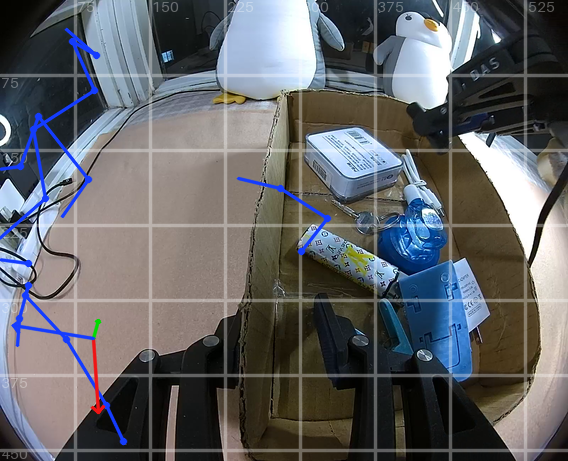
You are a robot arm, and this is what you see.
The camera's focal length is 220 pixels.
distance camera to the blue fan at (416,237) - 12.9 centimeters.
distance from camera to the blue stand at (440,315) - 9.7 centimeters.
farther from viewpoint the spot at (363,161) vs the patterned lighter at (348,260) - The spot at (363,161).
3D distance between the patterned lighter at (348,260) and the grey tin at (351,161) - 8.0 centimeters.
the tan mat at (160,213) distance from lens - 17.6 centimeters.
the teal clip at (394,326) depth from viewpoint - 10.7 centimeters.
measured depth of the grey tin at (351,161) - 15.8 centimeters.
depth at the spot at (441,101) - 26.1 centimeters.
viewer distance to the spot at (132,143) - 25.1 centimeters.
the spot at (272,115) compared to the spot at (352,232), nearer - The spot at (352,232).
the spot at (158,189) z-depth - 19.2 centimeters.
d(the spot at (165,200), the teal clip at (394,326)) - 21.1 centimeters.
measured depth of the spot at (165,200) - 18.3 centimeters.
